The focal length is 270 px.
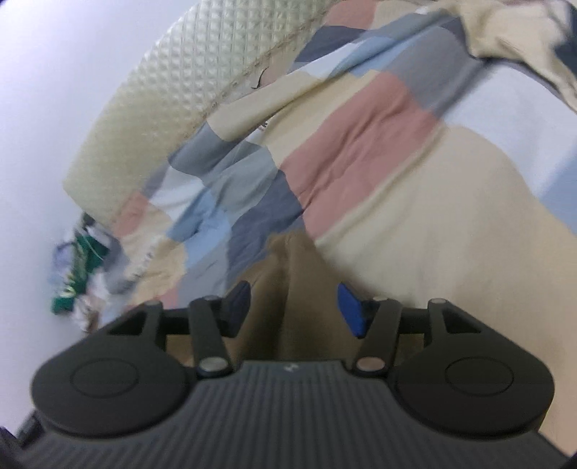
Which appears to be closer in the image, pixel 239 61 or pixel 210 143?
pixel 210 143

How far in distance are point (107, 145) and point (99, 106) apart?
19.5 centimetres

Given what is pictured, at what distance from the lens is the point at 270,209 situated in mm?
419

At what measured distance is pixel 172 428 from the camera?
0.036 metres

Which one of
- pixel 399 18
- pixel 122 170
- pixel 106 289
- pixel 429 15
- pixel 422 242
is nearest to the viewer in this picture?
pixel 422 242

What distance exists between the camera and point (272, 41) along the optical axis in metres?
0.796

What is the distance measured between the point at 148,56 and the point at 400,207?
40.67 inches

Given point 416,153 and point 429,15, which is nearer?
point 416,153

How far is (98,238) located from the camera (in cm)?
119.2

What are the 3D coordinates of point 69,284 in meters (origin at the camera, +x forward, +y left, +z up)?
(0.980, 1.140, -0.292)

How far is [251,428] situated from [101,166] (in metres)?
1.279

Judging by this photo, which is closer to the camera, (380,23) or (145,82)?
(380,23)

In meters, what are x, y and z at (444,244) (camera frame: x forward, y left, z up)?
(0.198, -0.124, -0.014)

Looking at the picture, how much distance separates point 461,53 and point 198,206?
0.604m

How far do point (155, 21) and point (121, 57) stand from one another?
0.208 metres

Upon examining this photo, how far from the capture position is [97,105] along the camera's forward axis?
84.9 centimetres

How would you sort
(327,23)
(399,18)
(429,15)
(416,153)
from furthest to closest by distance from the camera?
(327,23), (399,18), (429,15), (416,153)

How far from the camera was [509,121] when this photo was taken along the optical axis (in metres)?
0.210

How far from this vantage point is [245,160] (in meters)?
0.518

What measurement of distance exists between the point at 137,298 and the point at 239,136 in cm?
49.8

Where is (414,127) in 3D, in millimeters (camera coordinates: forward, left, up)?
(306, -155, 129)

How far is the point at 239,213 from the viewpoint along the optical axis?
49.2cm

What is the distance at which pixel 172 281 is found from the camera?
1.929ft
